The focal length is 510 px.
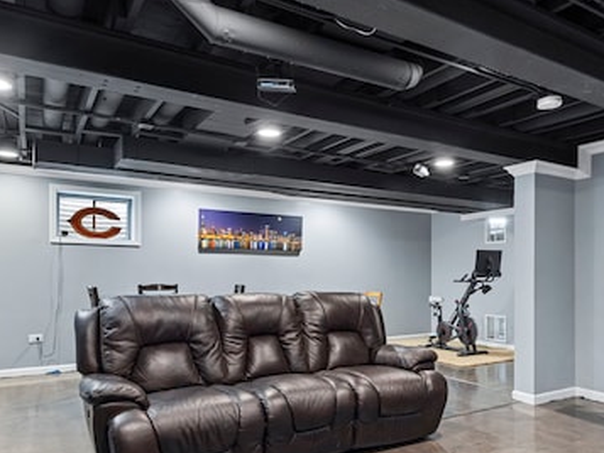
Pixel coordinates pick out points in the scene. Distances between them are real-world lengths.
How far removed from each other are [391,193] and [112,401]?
5108 mm

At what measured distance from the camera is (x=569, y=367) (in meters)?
5.02

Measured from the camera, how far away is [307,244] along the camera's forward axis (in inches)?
340

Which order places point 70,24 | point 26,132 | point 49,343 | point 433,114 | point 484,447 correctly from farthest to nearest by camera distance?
point 49,343 > point 26,132 > point 433,114 > point 484,447 > point 70,24

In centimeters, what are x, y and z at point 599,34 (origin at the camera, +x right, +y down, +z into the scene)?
(169, -108, 288)

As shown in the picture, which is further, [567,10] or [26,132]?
[26,132]

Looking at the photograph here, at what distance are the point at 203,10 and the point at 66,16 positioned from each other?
1.01m

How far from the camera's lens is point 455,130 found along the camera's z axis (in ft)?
14.5

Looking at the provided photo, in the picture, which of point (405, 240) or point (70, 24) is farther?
point (405, 240)

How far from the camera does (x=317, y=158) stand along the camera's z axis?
6.24 metres

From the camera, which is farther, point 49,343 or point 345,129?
point 49,343

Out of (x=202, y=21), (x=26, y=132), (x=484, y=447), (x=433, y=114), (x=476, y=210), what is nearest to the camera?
(x=202, y=21)

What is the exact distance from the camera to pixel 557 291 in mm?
4998

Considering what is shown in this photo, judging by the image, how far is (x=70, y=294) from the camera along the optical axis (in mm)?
6755

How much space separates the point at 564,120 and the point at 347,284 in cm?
524

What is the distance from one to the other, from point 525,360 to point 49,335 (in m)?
5.65

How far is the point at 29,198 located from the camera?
6.65m

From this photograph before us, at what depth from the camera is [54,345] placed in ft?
21.7

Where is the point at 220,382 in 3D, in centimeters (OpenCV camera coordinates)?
(-55, 108, 349)

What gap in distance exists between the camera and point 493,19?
2472 mm

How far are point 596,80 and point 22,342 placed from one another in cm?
661

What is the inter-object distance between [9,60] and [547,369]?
16.4ft

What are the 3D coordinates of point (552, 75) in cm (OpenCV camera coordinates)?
(141, -84, 285)
